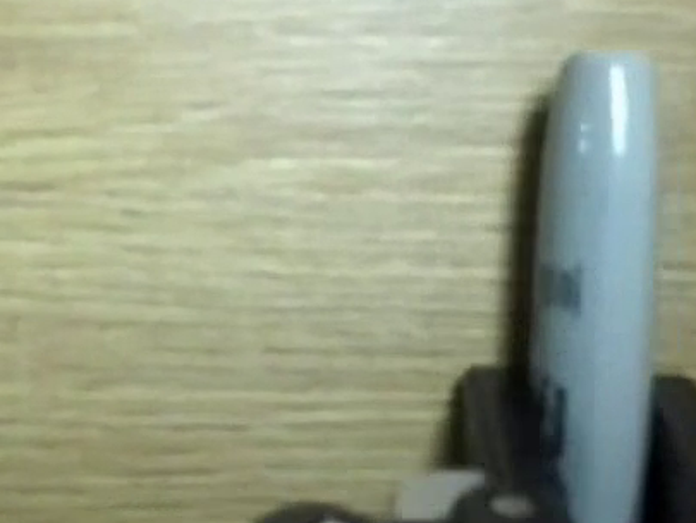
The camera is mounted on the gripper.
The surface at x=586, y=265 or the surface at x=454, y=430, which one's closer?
The surface at x=586, y=265.
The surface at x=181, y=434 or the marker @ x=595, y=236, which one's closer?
The marker @ x=595, y=236.
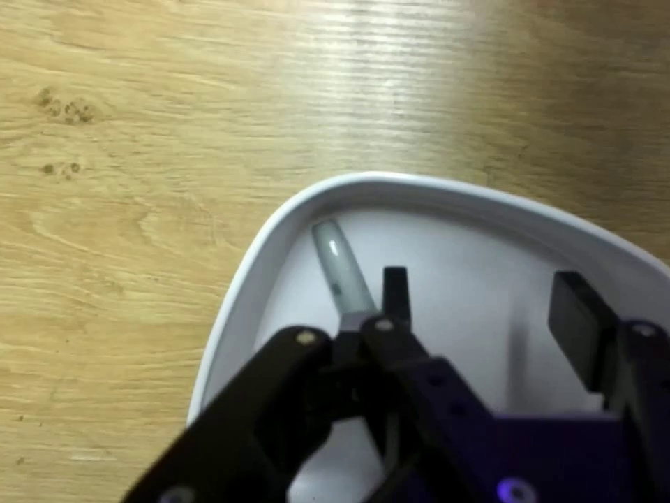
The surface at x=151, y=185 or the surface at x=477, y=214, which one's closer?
The surface at x=477, y=214.
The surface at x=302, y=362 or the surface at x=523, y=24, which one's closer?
The surface at x=302, y=362.
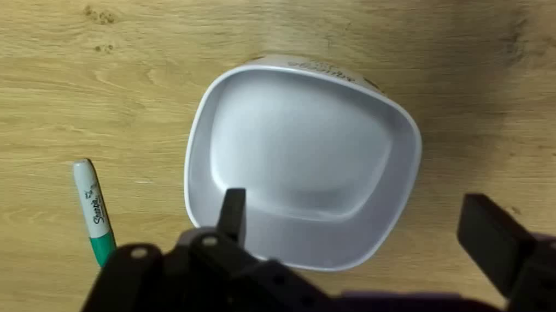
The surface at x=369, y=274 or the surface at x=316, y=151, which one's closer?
The surface at x=316, y=151.
